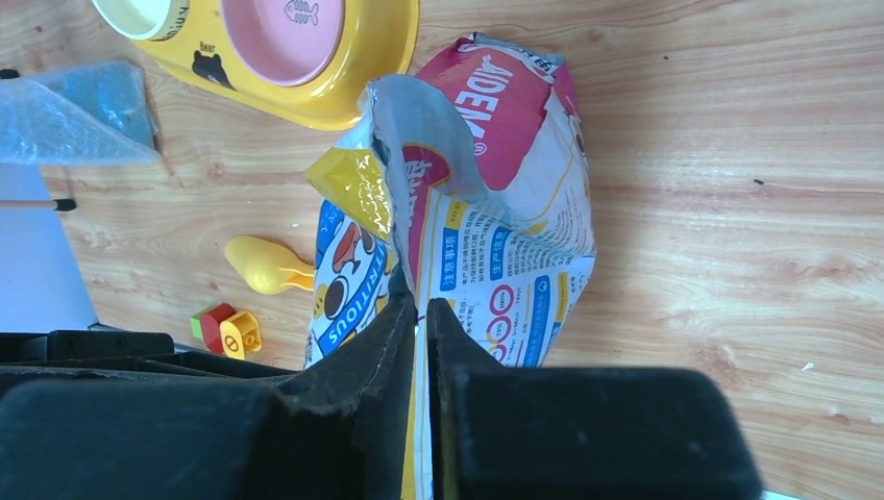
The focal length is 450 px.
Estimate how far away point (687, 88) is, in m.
0.304
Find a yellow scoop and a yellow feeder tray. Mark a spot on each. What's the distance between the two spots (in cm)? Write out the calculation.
Yellow scoop: pixel (265, 263), depth: about 50.4 cm
Yellow feeder tray: pixel (197, 57), depth: about 42.9 cm
Gap in the image plane: about 20.4 cm
Depth gap = 50.4 - 42.9 = 7.5 cm
Straight-line distance = sqrt(gap in the image plane^2 + depth gap^2) = sqrt(20.4^2 + 7.5^2) = 21.7 cm
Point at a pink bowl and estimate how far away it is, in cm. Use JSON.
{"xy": [284, 31], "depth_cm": 40.2}
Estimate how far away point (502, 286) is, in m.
0.218
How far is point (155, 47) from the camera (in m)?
0.451
